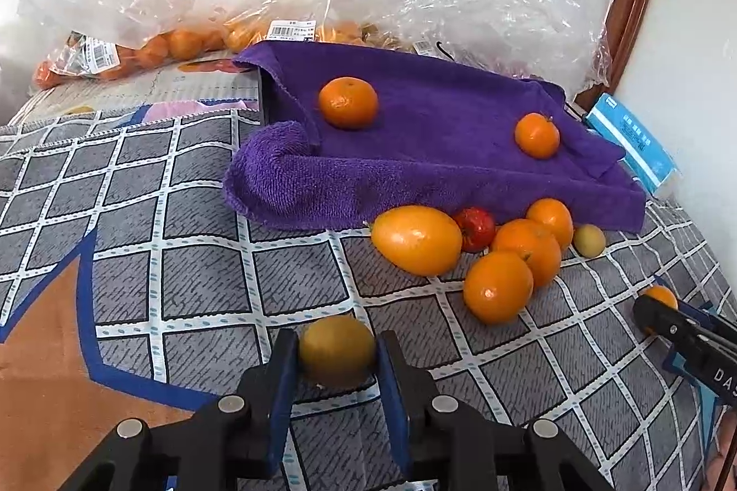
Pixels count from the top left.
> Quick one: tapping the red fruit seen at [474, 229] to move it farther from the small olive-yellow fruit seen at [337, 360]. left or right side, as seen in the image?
left
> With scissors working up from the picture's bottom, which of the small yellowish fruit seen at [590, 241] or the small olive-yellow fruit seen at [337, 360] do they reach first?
the small olive-yellow fruit
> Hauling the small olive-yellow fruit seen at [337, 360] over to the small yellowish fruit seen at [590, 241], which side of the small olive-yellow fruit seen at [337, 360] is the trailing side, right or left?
left
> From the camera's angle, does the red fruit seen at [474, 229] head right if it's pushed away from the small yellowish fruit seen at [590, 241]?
no
